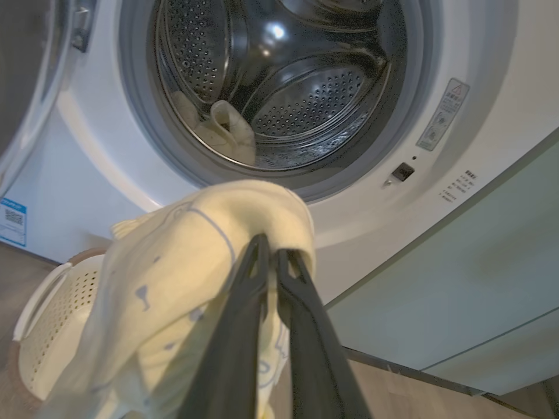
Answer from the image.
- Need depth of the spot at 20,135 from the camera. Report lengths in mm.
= 171
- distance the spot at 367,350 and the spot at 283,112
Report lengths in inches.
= 24.0
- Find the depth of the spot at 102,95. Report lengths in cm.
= 31.9
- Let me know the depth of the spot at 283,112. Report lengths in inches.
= 27.1
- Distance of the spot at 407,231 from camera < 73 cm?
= Yes.
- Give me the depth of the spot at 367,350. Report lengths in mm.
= 690
